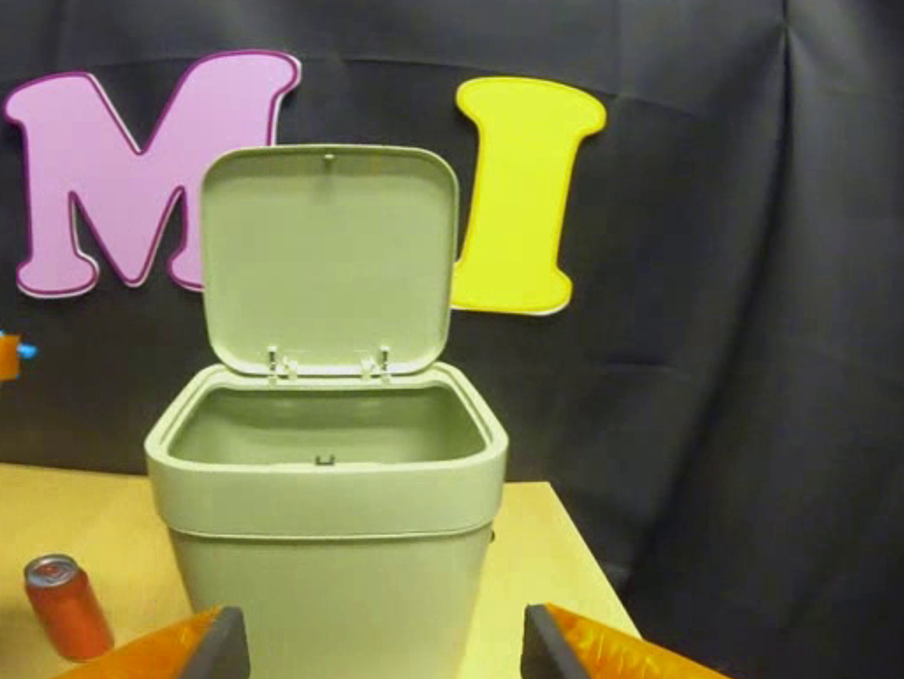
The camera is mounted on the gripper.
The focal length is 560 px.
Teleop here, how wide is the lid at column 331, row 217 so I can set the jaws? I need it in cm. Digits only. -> 19.1
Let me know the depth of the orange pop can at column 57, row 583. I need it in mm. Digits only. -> 390
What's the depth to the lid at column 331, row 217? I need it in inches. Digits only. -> 15.7
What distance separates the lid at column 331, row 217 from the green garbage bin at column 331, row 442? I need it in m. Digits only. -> 0.224
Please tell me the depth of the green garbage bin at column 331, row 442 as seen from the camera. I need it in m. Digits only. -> 0.499
